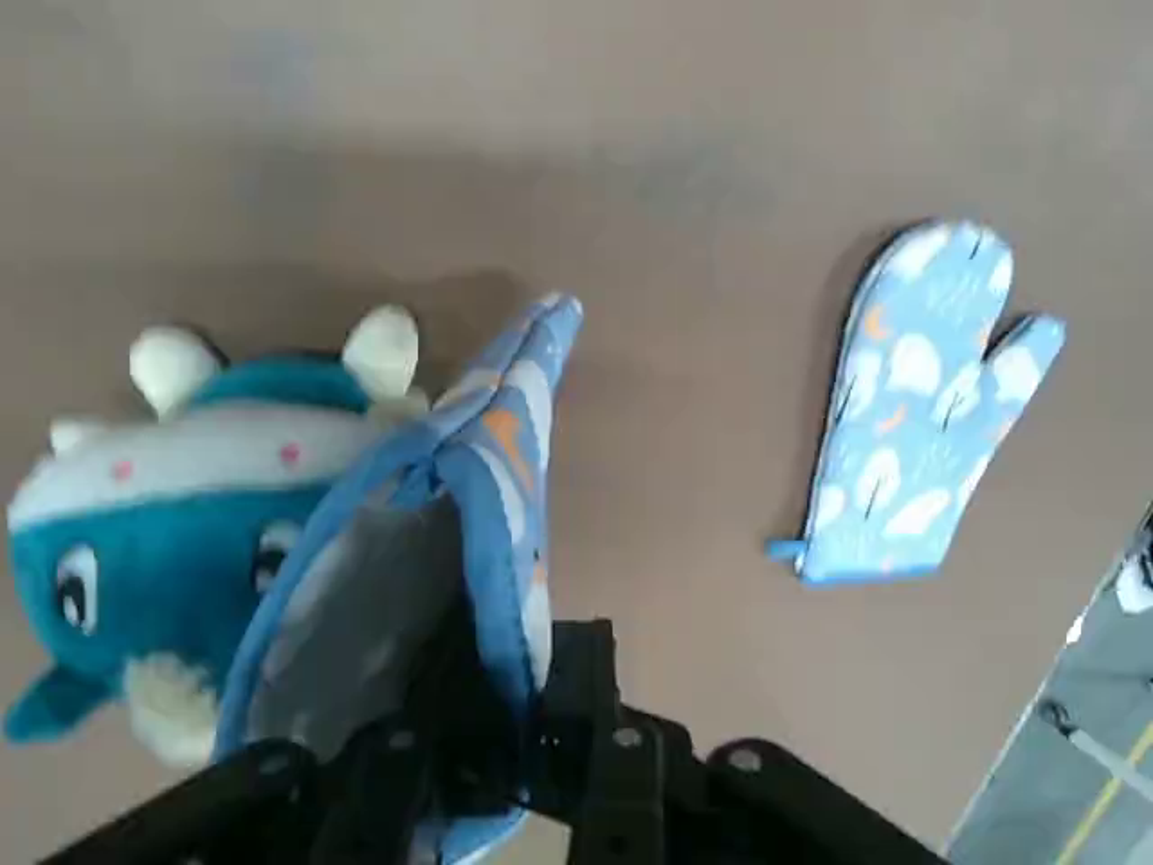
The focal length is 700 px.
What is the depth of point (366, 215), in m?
0.341
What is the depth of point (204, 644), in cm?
21.0
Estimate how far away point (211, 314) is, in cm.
34.3
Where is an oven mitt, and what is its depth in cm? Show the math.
Pixel: (926, 400)
Endpoints: (811, 583), (1003, 240)
Apparent size = sqrt((1003 - 811)**2 + (583 - 240)**2) = 393 px
True size ~ 26.0 cm
Depth = focal length * true size / apparent size = 700 * 26.0 / 393 = 46.3 cm
